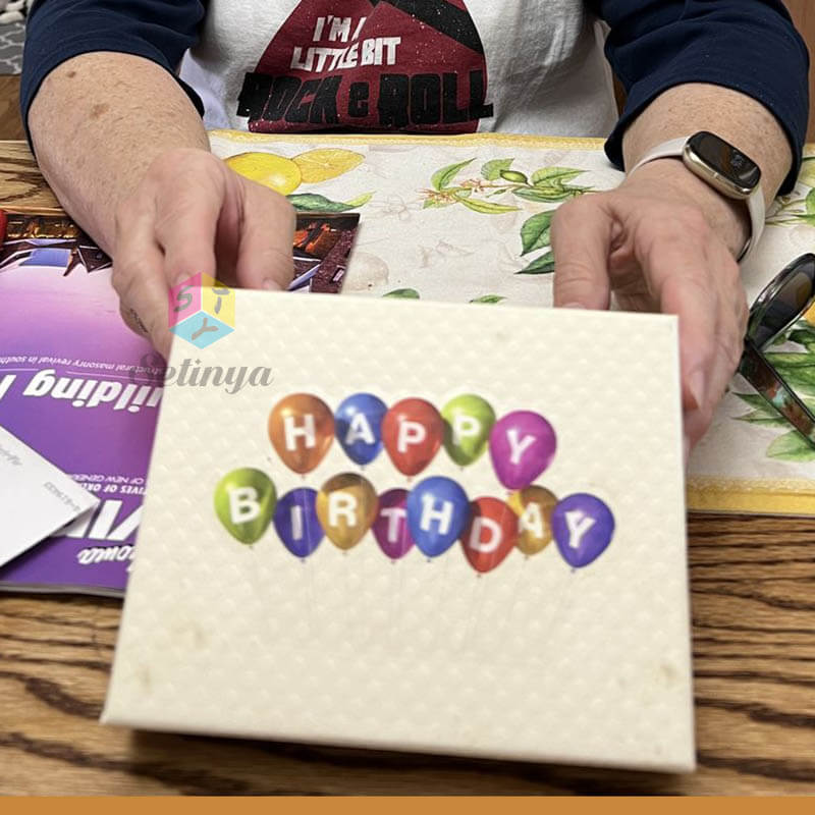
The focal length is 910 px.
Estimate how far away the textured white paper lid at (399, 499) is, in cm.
38.5
